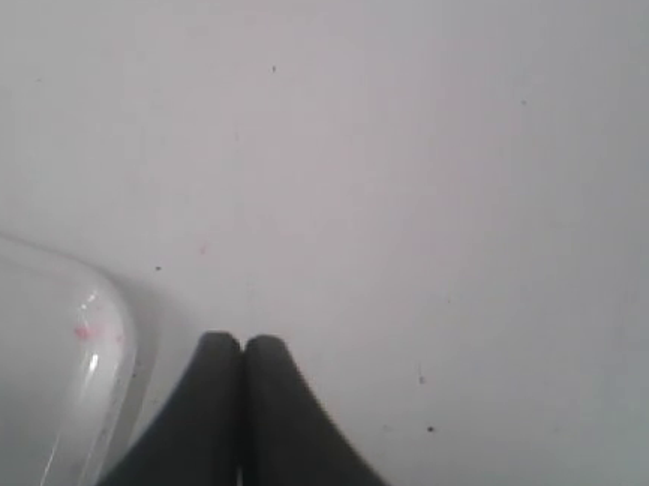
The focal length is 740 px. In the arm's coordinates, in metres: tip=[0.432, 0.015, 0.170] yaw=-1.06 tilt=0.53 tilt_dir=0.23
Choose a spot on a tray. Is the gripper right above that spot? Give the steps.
Tray: at (89, 320)
Where the gripper would land: (161, 345)
Error right in the picture: about -0.027 m
Error up in the picture: about 0.009 m
Picture right, in the arm's axes = (cos(yaw), sin(yaw)) = (cos(-1.06), sin(-1.06)) = (0.489, -0.872)
Picture up, in the arm's axes = (-sin(yaw), cos(yaw)) = (0.872, 0.489)
Move = error right * picture right + error up * picture up = -0.027 * (0.489, -0.872) + 0.009 * (0.872, 0.489) = (-0.005, 0.028) m
New position = tip + move = (0.432, 0.015) + (-0.005, 0.028) = (0.427, 0.043) m
Length of the move = sqrt((-0.005)^2 + 0.028^2) = 0.028 m
Lined up (within 0.02 m)? 0.028 >= 0.02, so no
